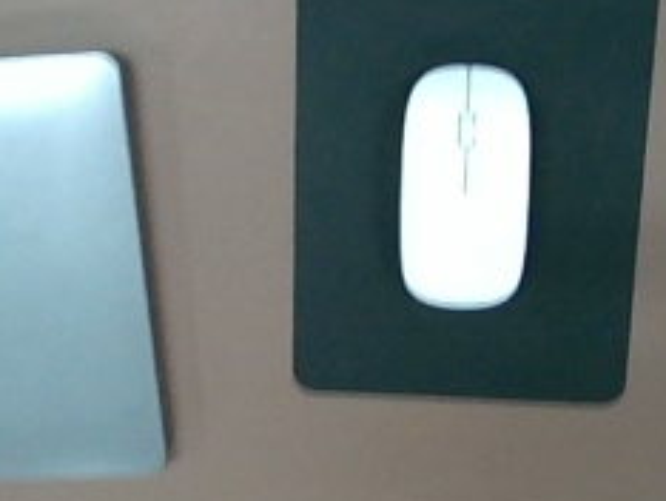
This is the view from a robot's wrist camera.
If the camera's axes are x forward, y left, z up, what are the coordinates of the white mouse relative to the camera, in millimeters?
[506, -43, 9]
